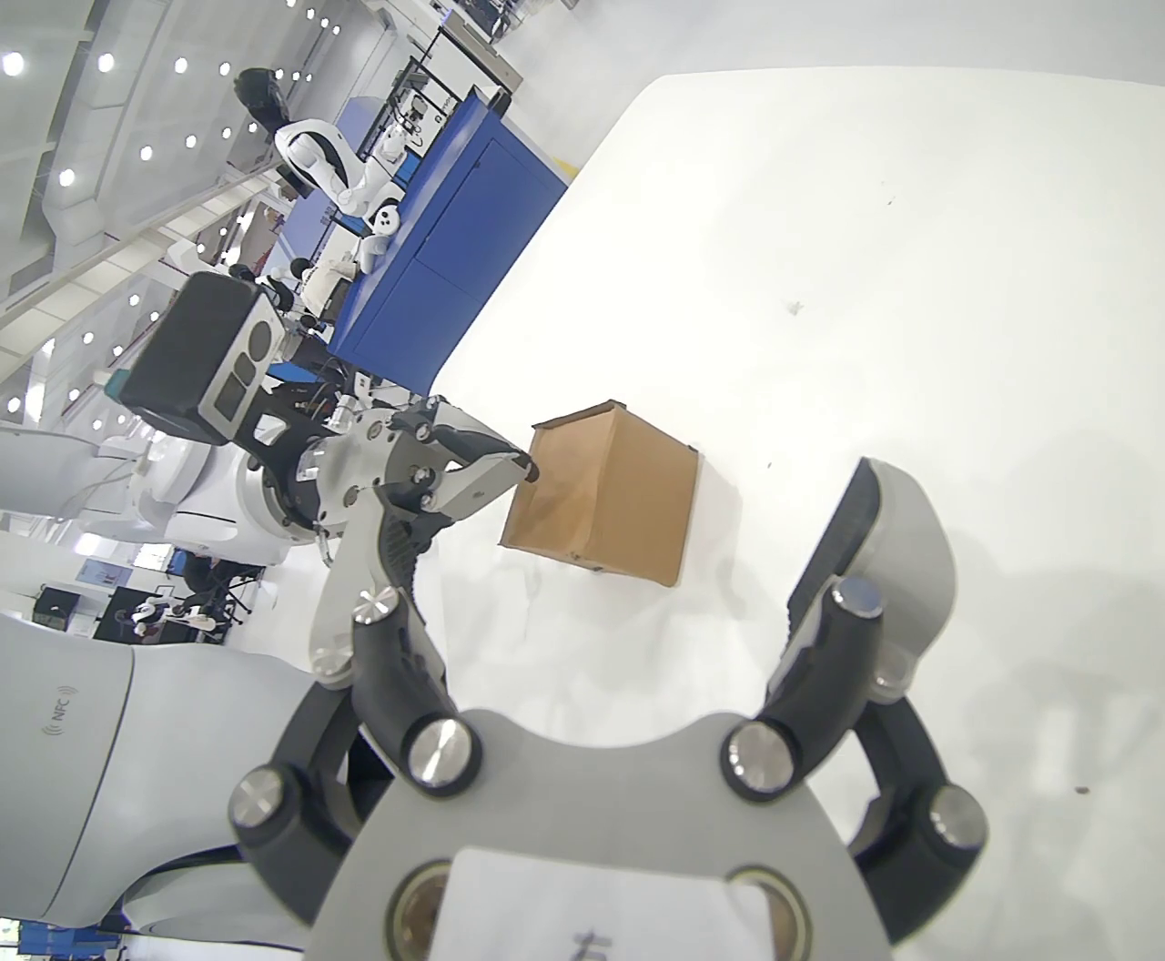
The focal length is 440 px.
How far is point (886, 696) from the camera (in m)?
0.070
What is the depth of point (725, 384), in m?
0.288
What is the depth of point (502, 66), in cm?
407.9
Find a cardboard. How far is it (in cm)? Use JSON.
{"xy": [608, 501], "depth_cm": 22.3}
